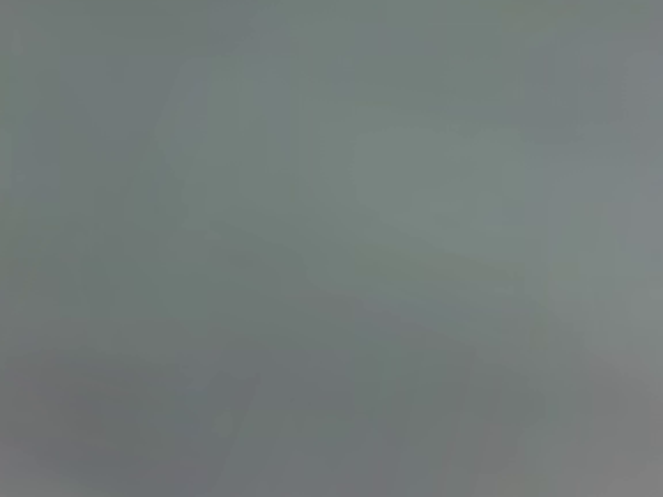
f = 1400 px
How far from the camera would you say the point at x=325, y=120 is? Tell me briefly. -> Its depth is about 218 mm.
In this picture, how far from the camera is the point at x=201, y=442? Tell me briefly. -> About 206 mm from the camera.
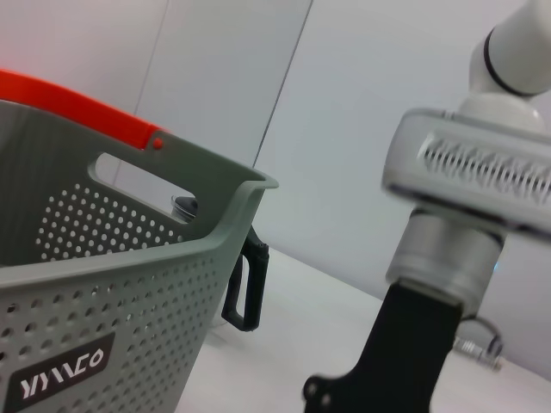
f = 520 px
How far from the camera would you say the point at x=300, y=164 is? Tell me briefly. -> Its depth is about 917 mm.
In this picture, how far from the camera is the point at x=279, y=379? Tell me briefly. -> About 503 mm from the camera.
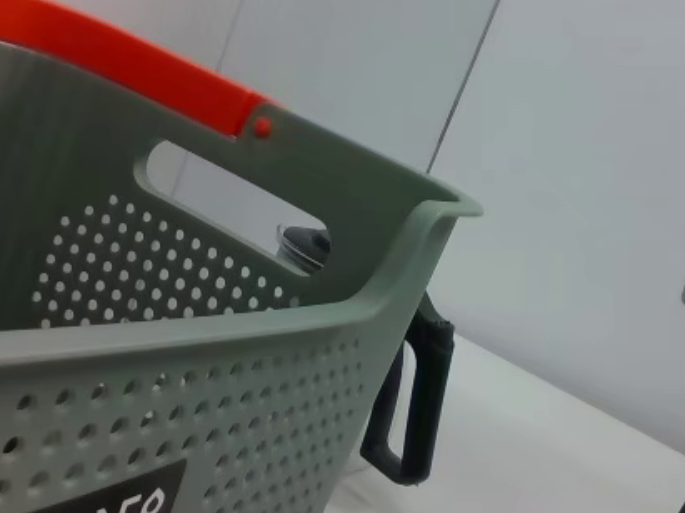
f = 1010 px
How far from the camera would you say the point at x=164, y=337 is? Tell me briefly. -> Its depth is about 236 mm.
In this picture, how far from the camera is the point at x=297, y=287? Tell me briefly. -> About 440 mm from the camera.
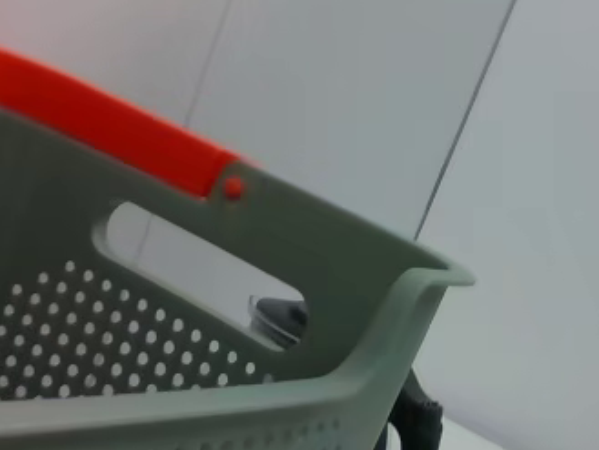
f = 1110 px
How far from the camera would you say the point at x=434, y=112 is? Tell me briefly. -> Its depth is about 893 mm.
In this picture, how far from the camera is the point at x=496, y=11? Tell me briefly. -> About 916 mm from the camera.
